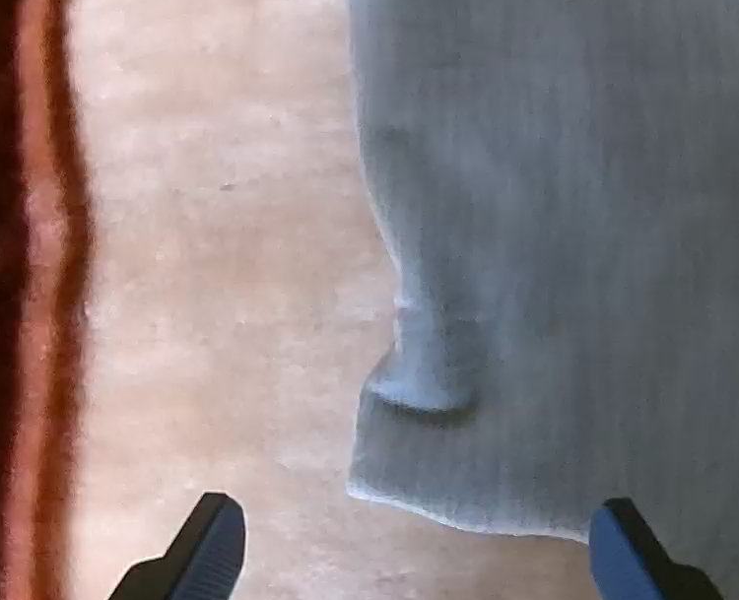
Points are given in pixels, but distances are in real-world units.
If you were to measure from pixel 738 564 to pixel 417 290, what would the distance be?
0.116 meters

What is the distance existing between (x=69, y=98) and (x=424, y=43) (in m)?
0.136

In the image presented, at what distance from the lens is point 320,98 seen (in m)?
0.194

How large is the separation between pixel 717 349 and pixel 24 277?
216 millimetres

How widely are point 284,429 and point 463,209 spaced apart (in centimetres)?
8.1

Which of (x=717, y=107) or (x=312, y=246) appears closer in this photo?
(x=717, y=107)

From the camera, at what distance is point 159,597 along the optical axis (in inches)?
2.97

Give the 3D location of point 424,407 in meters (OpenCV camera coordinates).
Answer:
(0.013, 0.025, 0.138)

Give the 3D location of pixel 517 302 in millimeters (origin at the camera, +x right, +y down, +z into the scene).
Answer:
(36, 1, 143)

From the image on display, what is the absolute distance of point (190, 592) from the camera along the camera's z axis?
82mm

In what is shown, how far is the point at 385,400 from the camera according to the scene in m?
0.141

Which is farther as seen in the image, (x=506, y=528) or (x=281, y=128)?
(x=281, y=128)

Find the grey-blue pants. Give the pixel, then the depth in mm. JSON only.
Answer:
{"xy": [617, 207], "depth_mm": 145}

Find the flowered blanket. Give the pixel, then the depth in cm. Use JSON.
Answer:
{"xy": [242, 227], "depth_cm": 18.4}

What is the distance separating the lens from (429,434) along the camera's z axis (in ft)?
0.446

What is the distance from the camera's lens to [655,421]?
0.136 meters

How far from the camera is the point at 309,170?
18.7 centimetres

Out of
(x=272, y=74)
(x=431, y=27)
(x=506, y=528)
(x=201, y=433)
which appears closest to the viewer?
(x=506, y=528)

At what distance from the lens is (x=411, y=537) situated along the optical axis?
0.166 meters
